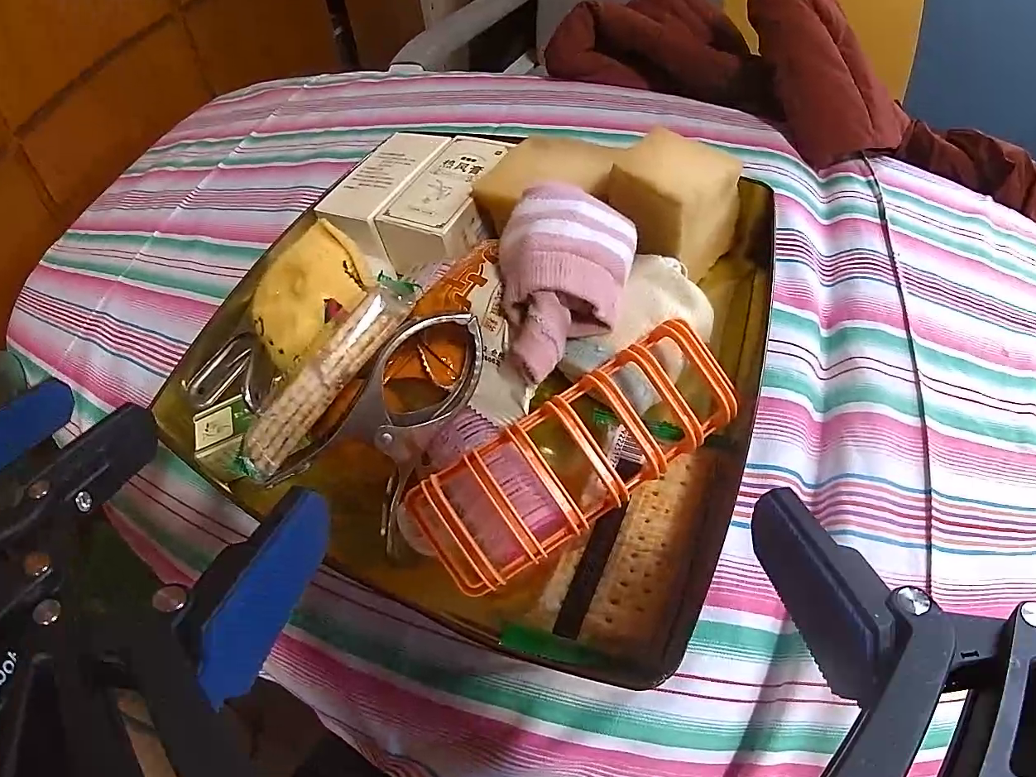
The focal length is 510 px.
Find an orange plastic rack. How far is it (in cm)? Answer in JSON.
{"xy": [480, 572], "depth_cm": 16.6}
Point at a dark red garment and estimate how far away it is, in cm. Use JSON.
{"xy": [664, 41], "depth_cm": 42.8}
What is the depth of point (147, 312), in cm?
33.3
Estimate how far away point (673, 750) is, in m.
0.148
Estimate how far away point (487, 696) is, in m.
0.168
